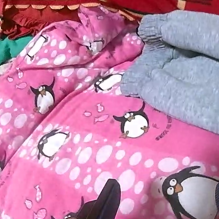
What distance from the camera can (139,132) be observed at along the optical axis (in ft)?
0.717

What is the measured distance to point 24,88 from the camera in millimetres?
309

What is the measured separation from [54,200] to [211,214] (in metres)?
0.151

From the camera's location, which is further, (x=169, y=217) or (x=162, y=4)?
(x=162, y=4)

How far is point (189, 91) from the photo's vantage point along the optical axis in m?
0.204

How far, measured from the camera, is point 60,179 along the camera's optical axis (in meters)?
0.208

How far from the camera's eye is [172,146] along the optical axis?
184 mm

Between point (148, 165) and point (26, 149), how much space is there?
0.624 ft

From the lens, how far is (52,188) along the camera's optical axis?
0.662 ft

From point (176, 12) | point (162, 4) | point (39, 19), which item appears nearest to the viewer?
point (176, 12)

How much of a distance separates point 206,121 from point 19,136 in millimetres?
264

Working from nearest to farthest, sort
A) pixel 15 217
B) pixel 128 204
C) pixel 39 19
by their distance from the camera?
1. pixel 128 204
2. pixel 15 217
3. pixel 39 19

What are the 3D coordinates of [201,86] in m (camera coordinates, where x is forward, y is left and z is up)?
(0.204, -0.100, 0.027)

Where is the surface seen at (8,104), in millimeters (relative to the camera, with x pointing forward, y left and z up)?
(295, 165, 13)

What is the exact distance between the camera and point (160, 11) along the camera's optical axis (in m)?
0.307

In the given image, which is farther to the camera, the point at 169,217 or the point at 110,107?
the point at 110,107

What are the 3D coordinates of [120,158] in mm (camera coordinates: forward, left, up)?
(200, -10, -49)

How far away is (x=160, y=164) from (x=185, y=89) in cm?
8.9

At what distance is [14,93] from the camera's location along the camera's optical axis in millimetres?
303

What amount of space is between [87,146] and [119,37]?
215 millimetres

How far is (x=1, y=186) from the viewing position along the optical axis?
239mm

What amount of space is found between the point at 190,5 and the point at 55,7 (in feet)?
0.752

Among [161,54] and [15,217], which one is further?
[161,54]
